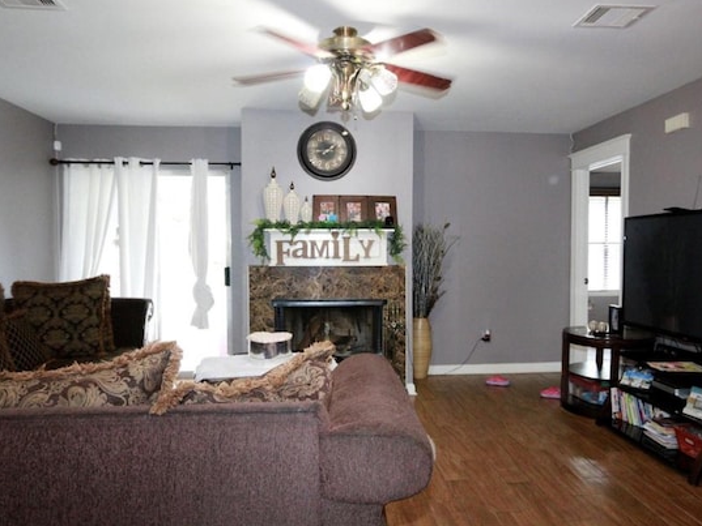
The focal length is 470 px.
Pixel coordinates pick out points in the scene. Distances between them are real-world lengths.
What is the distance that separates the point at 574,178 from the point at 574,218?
394 millimetres

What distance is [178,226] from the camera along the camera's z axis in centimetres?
438

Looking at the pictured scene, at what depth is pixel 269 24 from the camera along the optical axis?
2.35m

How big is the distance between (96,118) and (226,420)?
380cm

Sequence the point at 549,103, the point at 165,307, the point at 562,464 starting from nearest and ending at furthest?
the point at 562,464 < the point at 549,103 < the point at 165,307

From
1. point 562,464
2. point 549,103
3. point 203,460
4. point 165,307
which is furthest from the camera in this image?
point 165,307

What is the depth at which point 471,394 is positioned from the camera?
394 centimetres

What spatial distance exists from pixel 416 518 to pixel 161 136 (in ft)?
12.7

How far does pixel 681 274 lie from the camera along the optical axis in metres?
2.88

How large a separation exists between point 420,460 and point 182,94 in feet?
10.4

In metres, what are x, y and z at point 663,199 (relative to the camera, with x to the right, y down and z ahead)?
(2.30, -0.47, 3.48)

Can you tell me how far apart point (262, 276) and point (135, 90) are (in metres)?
1.65

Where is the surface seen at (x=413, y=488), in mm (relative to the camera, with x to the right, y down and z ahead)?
(170, 613, 1276)

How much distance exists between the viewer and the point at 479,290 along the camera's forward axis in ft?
15.2

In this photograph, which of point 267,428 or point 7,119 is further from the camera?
point 7,119

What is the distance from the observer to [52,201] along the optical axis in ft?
13.9

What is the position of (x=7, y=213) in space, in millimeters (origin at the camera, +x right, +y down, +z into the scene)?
(-2070, -299, 2836)

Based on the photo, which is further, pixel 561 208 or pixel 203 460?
pixel 561 208

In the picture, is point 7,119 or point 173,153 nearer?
point 7,119

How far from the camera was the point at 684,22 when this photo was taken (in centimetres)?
234

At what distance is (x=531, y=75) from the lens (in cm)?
305

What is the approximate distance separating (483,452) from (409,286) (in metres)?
1.58

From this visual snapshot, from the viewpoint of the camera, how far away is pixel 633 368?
3.16m
